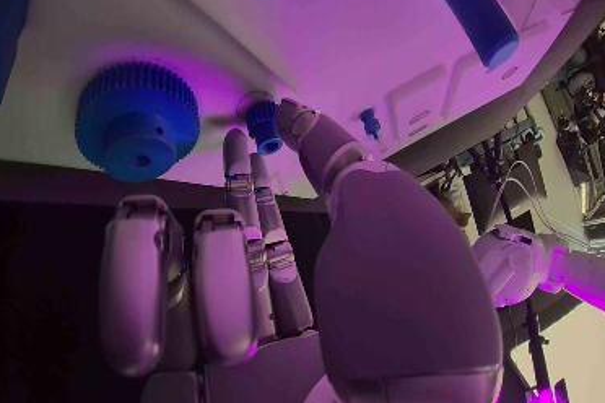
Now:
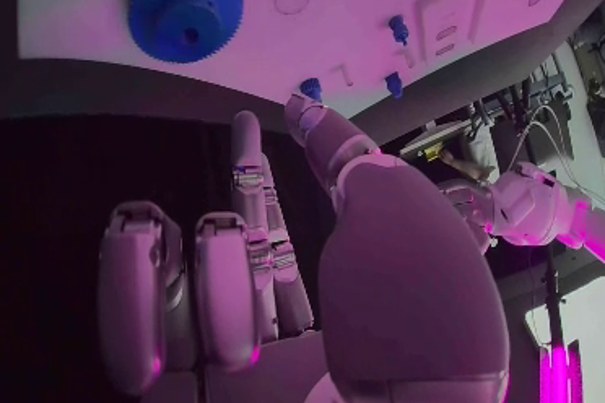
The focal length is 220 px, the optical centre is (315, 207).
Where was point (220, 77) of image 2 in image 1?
[183, 177]
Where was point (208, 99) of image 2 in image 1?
[174, 192]
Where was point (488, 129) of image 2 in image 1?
[462, 179]
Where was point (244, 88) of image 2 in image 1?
[210, 184]
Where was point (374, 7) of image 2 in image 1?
[344, 105]
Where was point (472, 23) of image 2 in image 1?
[445, 103]
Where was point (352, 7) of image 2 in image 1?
[319, 107]
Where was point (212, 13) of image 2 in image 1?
[162, 142]
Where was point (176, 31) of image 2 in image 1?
[126, 159]
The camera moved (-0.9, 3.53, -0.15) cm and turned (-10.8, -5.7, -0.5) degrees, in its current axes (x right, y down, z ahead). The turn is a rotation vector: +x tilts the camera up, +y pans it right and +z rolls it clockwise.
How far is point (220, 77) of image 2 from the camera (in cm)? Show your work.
Match in image 1: (183, 177)
Lens distortion: too large to triangulate
Estimated depth ≈ 15.4 cm
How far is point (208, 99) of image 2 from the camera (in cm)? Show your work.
Match in image 1: (174, 192)
Lens distortion: too large to triangulate
Estimated depth ≈ 18.3 cm
